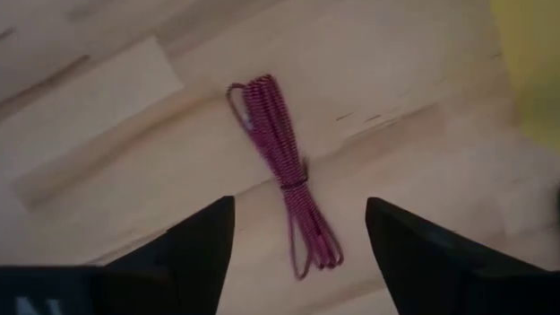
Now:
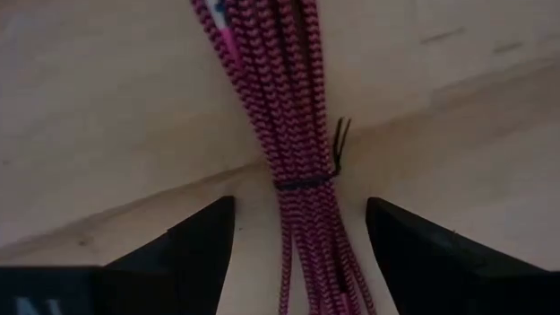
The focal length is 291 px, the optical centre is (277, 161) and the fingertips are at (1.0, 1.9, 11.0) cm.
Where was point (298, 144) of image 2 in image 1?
[286, 167]
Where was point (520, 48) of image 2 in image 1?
[380, 116]
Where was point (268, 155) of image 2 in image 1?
[274, 173]
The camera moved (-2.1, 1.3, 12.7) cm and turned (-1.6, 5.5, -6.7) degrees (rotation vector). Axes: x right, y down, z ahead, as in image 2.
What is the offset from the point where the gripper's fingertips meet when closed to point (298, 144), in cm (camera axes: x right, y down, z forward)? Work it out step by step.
Same point in image 1: (286, 167)
Lens distortion: small
Without the rotation = (286, 167) rotated by (1.6, -5.5, 6.7) degrees = (258, 158)
Shift in x = 258 - 298 = -40 px
Pixels from centre = 258 - 277 = -19 px
Depth = (focal length * move right - pixels from centre * move ahead) / shift = (291 * (-2.1) - (-19) * 12.7) / (-40) = (-611.1 - (-241.3)) / (-40) = -369.8 / (-40) = 9.2 cm
Right of the camera = (x - centre x) * depth / focal length = (298 - 277) * 9.2 / 291 = 0.7 cm
Down from the camera = (y - centre y) * depth / focal length = (144 - 161) * 9.2 / 291 = -0.5 cm
Offset = (right, down, depth) - fingertips = (0.7, -0.5, 9.2) - (1.0, 1.9, 11.0) = (-0.3, -2.4, -1.8) cm
If I closed now, would that point be between the fingertips? no
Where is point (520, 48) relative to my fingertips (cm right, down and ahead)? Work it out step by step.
Same point in image 1: (380, 116)
Lens distortion: small
Without the rotation = (380, 116) rotated by (1.6, -5.5, 6.7) degrees = (355, 120)
Shift in x = 355 - 520 = -165 px
Pixels from centre = 355 - 277 = 78 px
Depth = (focal length * move right - pixels from centre * move ahead) / shift = (291 * (-2.1) - 78 * 12.7) / (-165) = (-611.1 - 990.6) / (-165) = -1601.7 / (-165) = 9.7 cm
Right of the camera = (x - centre x) * depth / focal length = (520 - 277) * 9.7 / 291 = 8.1 cm
Down from the camera = (y - centre y) * depth / focal length = (48 - 161) * 9.7 / 291 = -3.8 cm
Offset = (right, down, depth) - fingertips = (8.1, -3.8, 9.7) - (1.0, 1.9, 11.0) = (7.1, -5.7, -1.3) cm
If I closed now, would that point be between the fingertips? no
